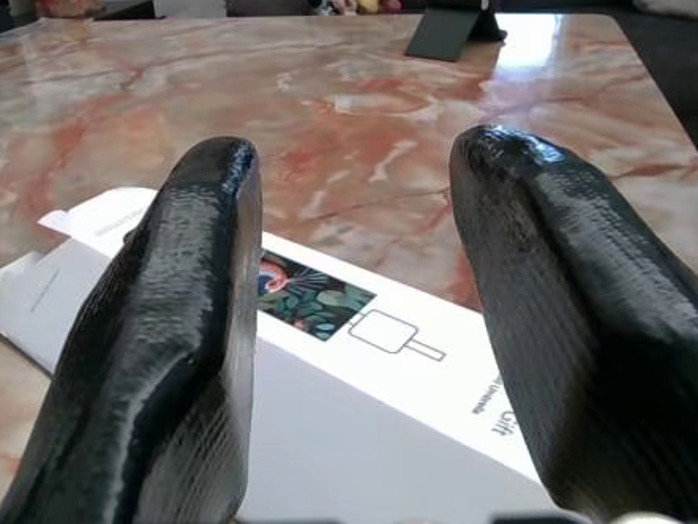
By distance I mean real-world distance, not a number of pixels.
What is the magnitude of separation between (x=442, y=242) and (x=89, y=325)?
319 millimetres

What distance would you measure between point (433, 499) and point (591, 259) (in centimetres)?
15.1

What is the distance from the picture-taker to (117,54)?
803mm

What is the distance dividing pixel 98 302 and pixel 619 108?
0.556 metres

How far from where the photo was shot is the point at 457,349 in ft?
0.793

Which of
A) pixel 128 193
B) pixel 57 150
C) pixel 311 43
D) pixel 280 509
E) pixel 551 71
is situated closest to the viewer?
pixel 280 509

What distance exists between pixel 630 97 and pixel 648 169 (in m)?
0.154

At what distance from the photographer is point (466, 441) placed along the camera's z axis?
20.6 centimetres

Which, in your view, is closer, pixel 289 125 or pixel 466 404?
pixel 466 404

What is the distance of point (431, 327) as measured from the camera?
0.253 m

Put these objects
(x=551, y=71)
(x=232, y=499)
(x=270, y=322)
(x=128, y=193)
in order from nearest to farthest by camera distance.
1. (x=232, y=499)
2. (x=270, y=322)
3. (x=128, y=193)
4. (x=551, y=71)

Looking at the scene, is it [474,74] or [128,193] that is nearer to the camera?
[128,193]

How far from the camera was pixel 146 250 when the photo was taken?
64 mm

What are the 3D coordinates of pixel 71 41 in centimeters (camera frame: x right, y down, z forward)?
(-40.5, -32.1, 88.5)

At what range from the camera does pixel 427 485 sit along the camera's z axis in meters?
0.202

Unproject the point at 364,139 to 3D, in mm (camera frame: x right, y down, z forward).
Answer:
(11, -97, 504)

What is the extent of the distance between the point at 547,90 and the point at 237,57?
0.365 meters

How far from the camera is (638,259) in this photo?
0.213 feet

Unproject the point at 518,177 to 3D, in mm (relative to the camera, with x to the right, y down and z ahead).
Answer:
(20, -10, 77)

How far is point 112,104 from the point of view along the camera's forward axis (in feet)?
2.029

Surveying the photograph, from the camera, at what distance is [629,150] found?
46.6 centimetres

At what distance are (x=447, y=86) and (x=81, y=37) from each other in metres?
0.604

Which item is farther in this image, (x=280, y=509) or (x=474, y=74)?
(x=474, y=74)
